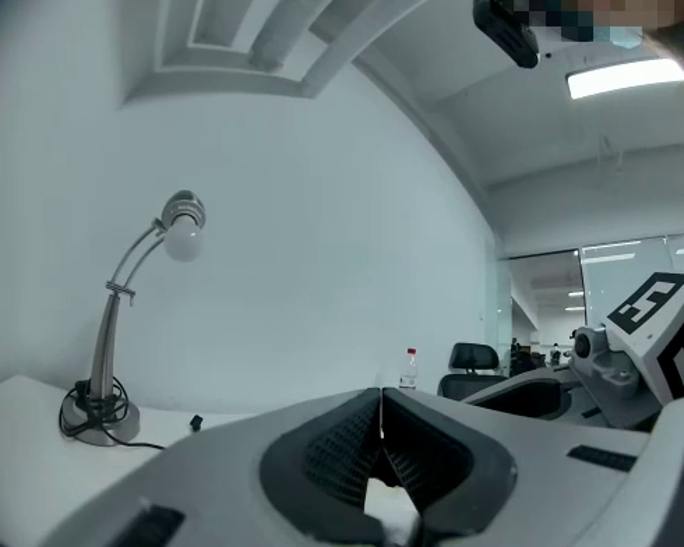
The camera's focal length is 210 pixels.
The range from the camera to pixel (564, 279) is 222 cm.
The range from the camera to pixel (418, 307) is 96 cm.
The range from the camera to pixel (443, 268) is 116 cm.
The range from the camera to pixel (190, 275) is 47 cm.
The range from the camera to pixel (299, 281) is 63 cm.
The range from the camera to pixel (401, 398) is 9 cm.
